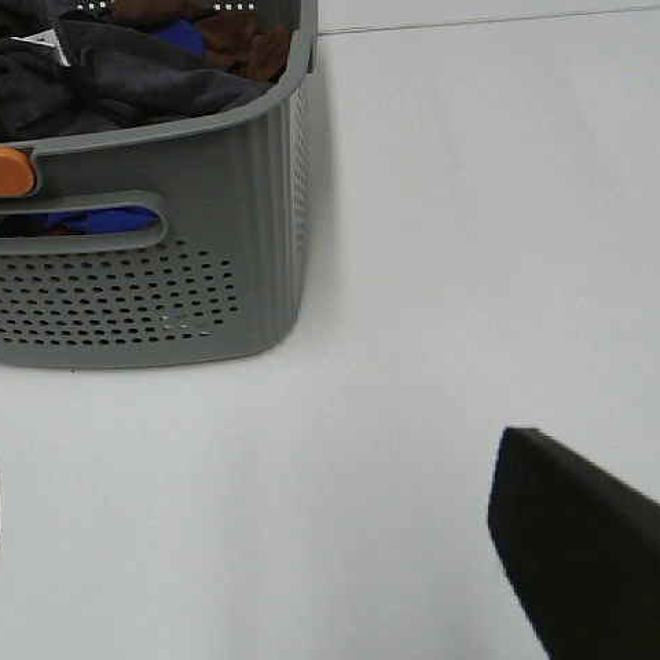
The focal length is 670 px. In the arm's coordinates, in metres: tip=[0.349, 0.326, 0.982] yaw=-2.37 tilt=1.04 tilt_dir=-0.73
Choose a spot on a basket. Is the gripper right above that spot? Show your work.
Basket: at (124, 289)
Going straight down, the gripper lands: below the picture
Error right in the picture ≈ -0.082 m
Error up in the picture ≈ 0.186 m
Picture right, in the arm's axes = (cos(yaw), sin(yaw)) = (cos(-2.37), sin(-2.37)) = (-0.717, -0.697)
Picture up, in the arm's axes = (-sin(yaw), cos(yaw)) = (0.697, -0.717)
Move = error right × picture right + error up × picture up = -0.082 × (-0.717, -0.697) + 0.186 × (0.697, -0.717) = (0.188, -0.076) m
New position = tip + move = (0.349, 0.326) + (0.188, -0.076) = (0.537, 0.250) m
Length of the move = √(0.188² + (-0.076)²) = 0.203 m
Lined up (within 0.02 m)? 0.203 ≥ 0.02, so no
